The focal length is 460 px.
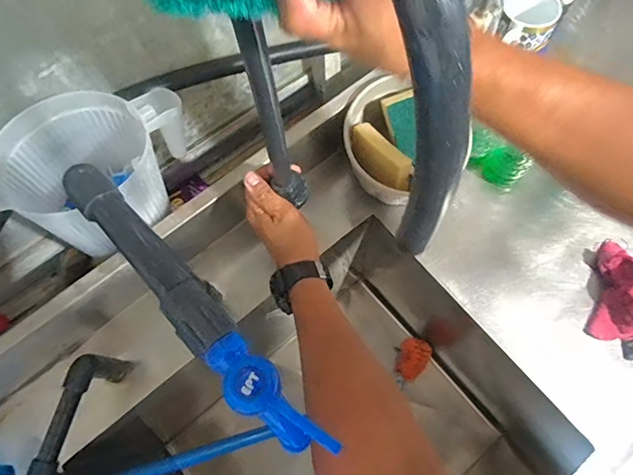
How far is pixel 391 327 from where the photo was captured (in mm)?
948

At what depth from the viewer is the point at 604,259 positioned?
622 mm

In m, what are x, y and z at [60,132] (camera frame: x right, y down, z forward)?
(-0.297, -0.122, 0.551)

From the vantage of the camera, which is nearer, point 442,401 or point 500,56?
point 500,56

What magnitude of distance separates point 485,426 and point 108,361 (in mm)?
690

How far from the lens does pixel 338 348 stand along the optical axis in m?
0.433

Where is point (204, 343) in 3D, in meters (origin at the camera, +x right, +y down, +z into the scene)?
(-0.064, 0.060, 0.265)

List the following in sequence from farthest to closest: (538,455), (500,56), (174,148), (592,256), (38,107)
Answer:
1. (538,455)
2. (592,256)
3. (174,148)
4. (38,107)
5. (500,56)

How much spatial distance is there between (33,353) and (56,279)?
0.120 metres

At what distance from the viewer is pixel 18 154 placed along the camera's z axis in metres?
0.469

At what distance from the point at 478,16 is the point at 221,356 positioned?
1.635 feet

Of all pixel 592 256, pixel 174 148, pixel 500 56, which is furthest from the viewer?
pixel 592 256

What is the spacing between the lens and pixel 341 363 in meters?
0.421

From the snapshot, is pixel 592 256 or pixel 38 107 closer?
pixel 38 107

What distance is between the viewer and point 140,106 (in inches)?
19.12

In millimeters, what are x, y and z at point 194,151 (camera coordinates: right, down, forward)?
(-187, -133, 717)

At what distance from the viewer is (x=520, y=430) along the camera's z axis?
0.853 metres

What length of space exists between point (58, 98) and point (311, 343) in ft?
1.160

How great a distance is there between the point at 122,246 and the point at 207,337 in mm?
83

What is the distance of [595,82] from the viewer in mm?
309

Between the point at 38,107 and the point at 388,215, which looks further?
the point at 388,215

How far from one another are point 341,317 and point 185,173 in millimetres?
388

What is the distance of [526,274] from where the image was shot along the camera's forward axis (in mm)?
640
